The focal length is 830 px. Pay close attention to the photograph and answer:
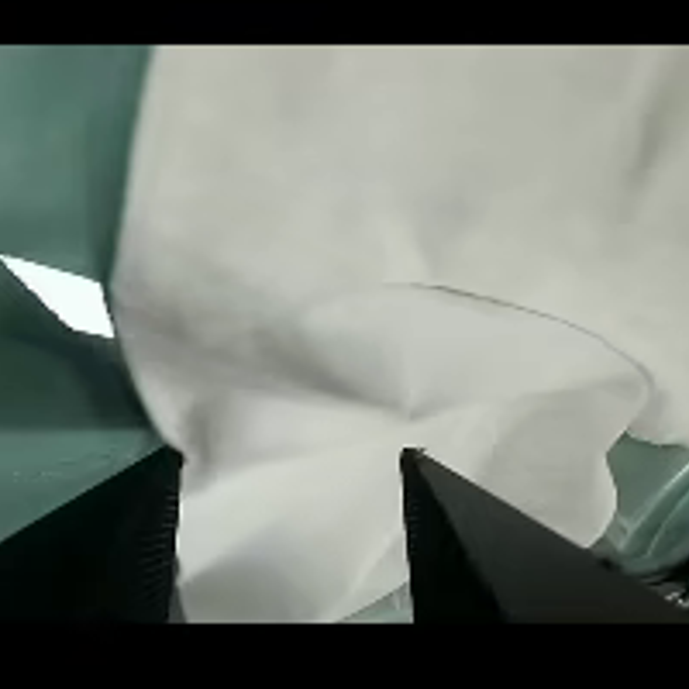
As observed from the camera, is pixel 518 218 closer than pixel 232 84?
No

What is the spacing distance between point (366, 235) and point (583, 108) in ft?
0.170

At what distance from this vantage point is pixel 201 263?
147 millimetres

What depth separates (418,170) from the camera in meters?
0.158

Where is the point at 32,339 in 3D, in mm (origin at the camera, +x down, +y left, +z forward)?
(-1, 53, 138)

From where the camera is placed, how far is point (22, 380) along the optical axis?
0.143 m

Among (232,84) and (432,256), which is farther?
(432,256)

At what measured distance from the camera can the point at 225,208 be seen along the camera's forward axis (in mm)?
140

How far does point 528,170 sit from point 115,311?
0.297 feet

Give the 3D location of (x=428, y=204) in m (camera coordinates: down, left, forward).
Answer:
(-0.028, -0.017, 0.168)

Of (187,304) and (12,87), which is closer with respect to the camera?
(12,87)

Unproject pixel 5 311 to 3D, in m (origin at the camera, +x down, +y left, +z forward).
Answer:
(-0.005, 0.055, 0.131)

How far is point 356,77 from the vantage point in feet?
0.444

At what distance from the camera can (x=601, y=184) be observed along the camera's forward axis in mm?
194

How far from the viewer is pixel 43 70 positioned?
0.109 m

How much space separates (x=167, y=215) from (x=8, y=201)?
2.6cm

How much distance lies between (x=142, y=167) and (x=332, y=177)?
36mm

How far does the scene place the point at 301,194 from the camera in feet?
0.482

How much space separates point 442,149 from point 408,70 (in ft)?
0.070

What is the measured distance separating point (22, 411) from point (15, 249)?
0.119 feet

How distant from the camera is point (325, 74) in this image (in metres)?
0.132
